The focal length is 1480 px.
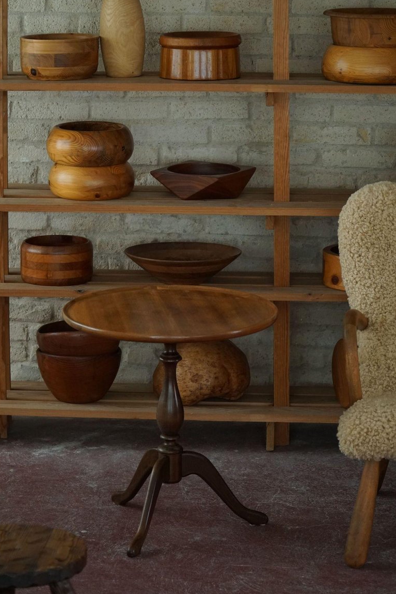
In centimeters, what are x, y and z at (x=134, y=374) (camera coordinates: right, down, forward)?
(-25, 31, 590)

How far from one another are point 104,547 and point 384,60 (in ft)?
5.98

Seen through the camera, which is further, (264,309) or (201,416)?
(201,416)

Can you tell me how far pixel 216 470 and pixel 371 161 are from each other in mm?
1634

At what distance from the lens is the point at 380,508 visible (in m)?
4.64

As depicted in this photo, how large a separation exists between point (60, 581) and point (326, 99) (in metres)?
3.15

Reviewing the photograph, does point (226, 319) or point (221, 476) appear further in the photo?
point (221, 476)

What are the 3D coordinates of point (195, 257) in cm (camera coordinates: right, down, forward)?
(-1, -15, 540)

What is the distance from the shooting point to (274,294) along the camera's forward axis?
200 inches

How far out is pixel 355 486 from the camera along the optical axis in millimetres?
4869

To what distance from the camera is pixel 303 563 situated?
407 cm

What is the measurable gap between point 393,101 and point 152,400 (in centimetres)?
143

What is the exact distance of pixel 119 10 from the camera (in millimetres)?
4951

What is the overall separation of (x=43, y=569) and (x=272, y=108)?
317cm

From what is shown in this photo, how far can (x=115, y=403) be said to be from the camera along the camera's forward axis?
5321mm

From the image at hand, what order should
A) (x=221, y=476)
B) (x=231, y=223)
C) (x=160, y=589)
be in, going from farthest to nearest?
1. (x=231, y=223)
2. (x=221, y=476)
3. (x=160, y=589)

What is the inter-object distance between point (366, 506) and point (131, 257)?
1535mm

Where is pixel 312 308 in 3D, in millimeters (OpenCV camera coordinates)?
(449, 47, 5790)

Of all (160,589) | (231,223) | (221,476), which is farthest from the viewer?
(231,223)

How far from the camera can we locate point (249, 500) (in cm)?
467

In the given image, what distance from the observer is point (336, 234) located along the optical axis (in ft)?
19.0

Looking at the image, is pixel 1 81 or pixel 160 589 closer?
pixel 160 589

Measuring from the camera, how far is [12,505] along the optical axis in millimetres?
4577
